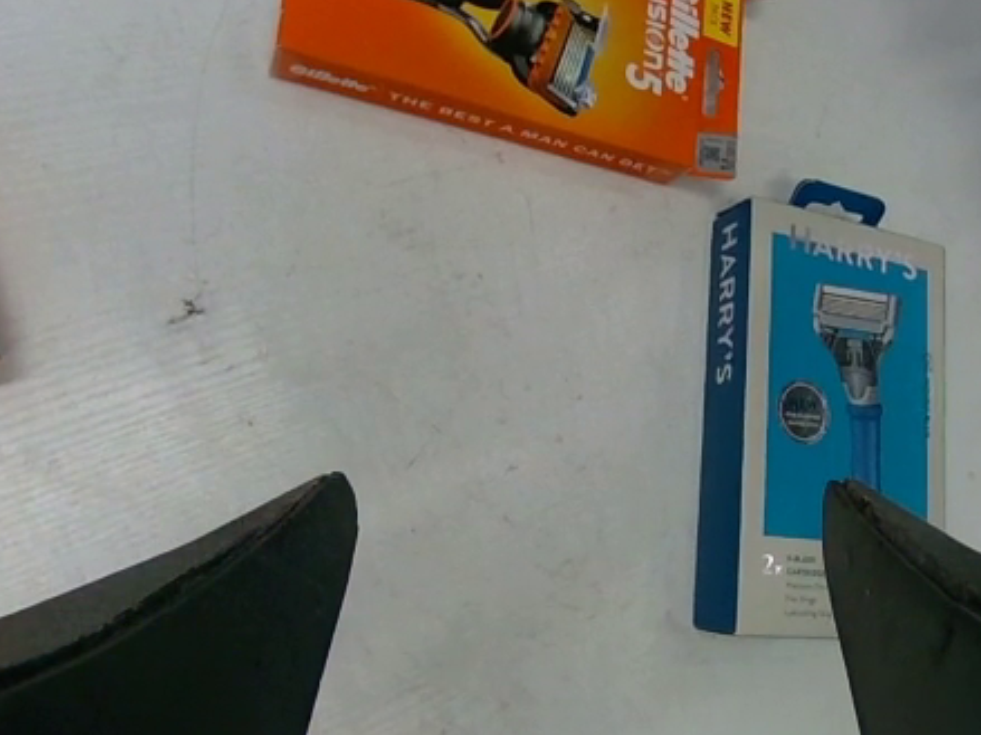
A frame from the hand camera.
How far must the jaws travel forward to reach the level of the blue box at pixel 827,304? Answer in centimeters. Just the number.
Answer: 20.0
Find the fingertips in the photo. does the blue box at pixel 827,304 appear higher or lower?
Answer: higher
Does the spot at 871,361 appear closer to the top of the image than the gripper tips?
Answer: yes
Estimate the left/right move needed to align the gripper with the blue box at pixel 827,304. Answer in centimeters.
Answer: right: 9.5
